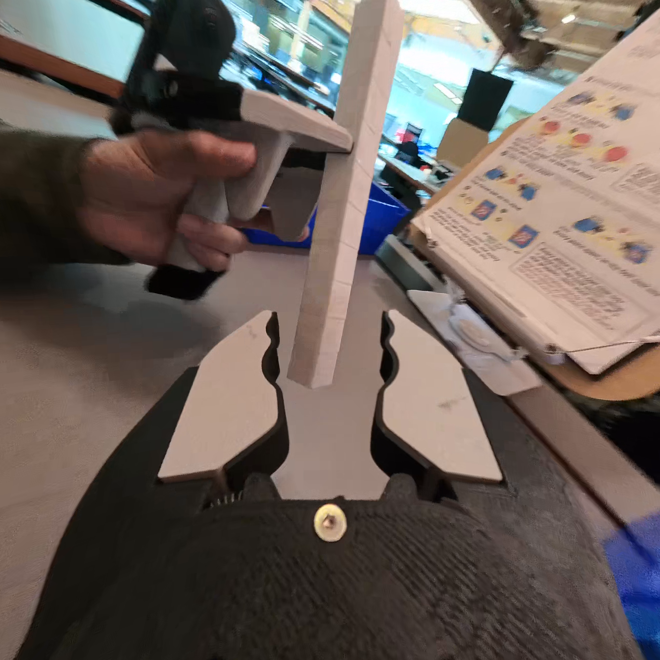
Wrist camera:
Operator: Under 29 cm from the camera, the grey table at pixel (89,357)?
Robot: yes
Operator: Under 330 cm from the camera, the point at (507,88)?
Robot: yes
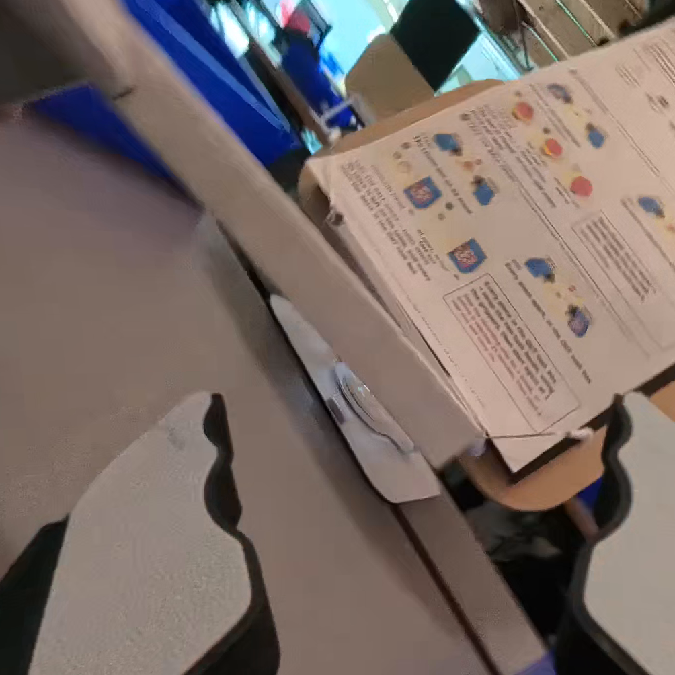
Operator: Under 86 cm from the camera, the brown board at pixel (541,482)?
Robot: yes
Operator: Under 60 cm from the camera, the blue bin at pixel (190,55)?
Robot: yes
